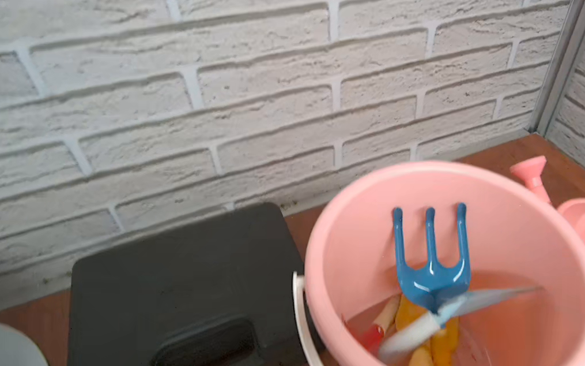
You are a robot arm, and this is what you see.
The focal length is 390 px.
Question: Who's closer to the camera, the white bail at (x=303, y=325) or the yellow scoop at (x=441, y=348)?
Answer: the white bail

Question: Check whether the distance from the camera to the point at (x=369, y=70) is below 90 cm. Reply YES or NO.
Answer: YES

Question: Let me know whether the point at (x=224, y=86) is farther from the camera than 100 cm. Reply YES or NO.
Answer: NO

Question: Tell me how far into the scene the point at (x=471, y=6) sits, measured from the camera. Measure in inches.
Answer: approximately 20.7 in

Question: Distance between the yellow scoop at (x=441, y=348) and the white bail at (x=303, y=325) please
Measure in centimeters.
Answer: approximately 16.9 cm

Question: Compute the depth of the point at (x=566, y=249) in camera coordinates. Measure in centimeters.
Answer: approximately 27.0 cm

